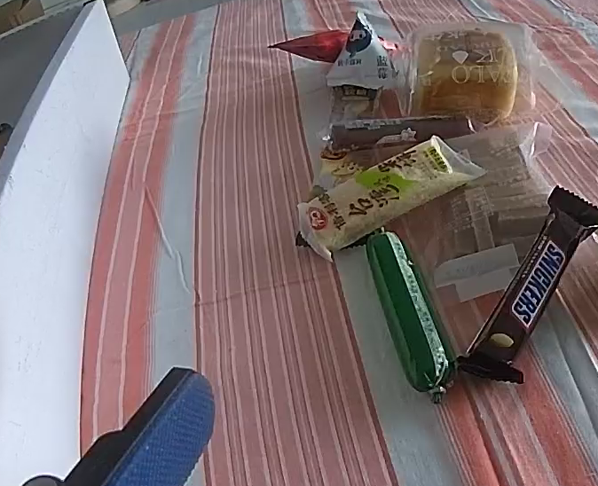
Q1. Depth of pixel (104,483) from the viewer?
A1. Approx. 7.7 cm

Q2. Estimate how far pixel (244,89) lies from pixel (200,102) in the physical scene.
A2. Approx. 4.1 cm

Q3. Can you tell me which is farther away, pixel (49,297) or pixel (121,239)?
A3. Pixel (121,239)

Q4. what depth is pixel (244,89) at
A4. Approx. 46.8 cm

